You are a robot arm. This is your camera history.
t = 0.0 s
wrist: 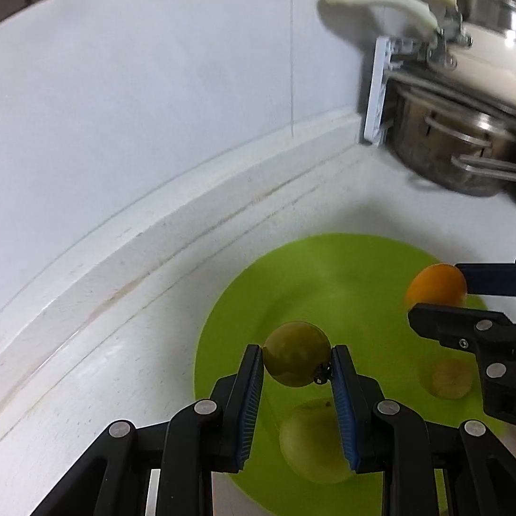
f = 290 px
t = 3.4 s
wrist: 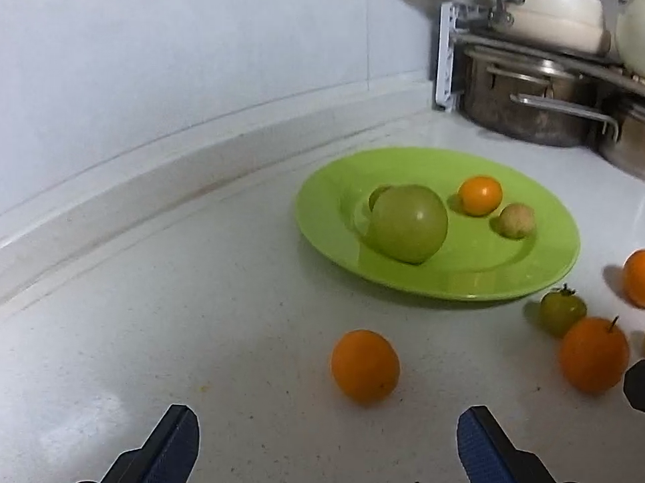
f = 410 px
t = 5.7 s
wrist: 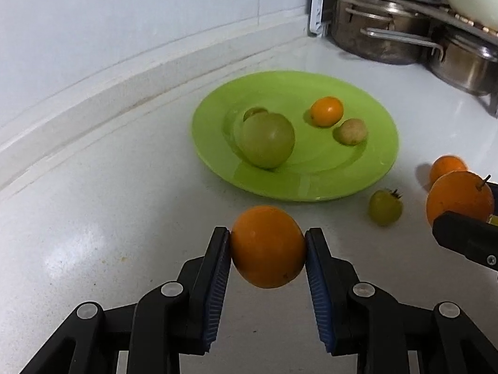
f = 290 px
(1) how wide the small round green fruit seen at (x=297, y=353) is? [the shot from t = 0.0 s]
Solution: Approx. 2.8 cm.
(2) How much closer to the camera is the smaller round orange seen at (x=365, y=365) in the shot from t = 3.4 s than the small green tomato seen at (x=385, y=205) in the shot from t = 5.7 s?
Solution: 3.4 cm.
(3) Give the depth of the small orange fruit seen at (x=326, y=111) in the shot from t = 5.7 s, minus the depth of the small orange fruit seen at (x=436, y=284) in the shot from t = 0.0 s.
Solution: 15.9 cm.
